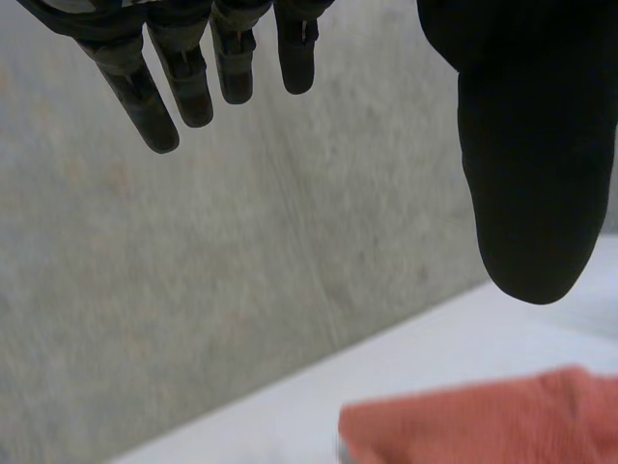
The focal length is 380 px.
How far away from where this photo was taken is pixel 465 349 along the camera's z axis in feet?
1.869

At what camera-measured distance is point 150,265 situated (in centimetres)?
59.6

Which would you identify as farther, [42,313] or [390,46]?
[390,46]

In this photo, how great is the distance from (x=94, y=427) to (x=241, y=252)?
13.63 inches

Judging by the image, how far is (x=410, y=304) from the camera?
2.430 feet

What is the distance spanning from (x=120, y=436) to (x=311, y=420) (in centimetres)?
30.9

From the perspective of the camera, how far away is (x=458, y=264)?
774 millimetres

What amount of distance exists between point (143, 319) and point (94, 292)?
0.083 m

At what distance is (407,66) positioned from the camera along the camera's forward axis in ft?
2.411

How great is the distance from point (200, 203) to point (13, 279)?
28.5 cm

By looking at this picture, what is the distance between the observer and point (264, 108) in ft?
2.138

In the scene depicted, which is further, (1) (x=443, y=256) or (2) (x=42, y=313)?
(1) (x=443, y=256)

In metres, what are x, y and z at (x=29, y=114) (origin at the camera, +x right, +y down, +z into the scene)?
(-0.408, -0.176, 0.547)

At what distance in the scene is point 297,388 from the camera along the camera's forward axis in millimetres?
612

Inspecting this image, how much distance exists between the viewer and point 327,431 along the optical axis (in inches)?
19.05

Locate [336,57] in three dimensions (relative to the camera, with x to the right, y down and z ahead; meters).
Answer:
(0.049, -0.325, 0.690)

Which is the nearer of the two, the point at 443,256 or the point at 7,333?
the point at 7,333

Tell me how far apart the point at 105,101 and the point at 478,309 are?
2.342 ft

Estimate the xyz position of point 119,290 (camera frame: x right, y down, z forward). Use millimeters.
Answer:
(-294, 85, 582)

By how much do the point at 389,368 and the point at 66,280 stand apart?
506 mm

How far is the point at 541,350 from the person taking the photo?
0.496 metres
